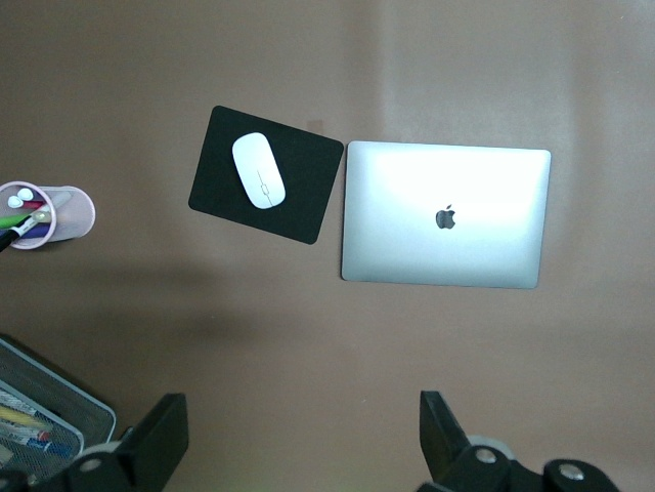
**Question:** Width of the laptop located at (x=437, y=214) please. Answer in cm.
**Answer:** around 20.9 cm

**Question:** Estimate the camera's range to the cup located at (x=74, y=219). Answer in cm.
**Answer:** around 58.6 cm

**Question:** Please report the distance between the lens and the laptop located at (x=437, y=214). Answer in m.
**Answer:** around 0.600 m

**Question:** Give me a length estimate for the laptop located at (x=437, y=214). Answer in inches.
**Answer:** around 11.9 in

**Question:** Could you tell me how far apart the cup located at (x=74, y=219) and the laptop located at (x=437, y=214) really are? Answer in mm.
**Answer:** around 544 mm

